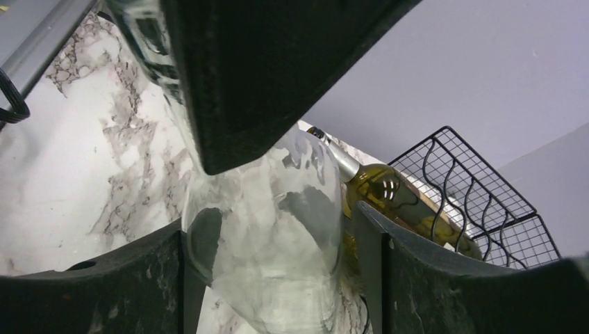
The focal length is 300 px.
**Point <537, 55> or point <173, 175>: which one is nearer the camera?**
point <173, 175>

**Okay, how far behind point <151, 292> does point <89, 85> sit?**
approximately 183 millimetres

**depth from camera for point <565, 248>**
approximately 516 millimetres

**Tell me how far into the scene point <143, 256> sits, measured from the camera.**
approximately 80 millimetres

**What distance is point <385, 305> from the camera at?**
approximately 93 millimetres

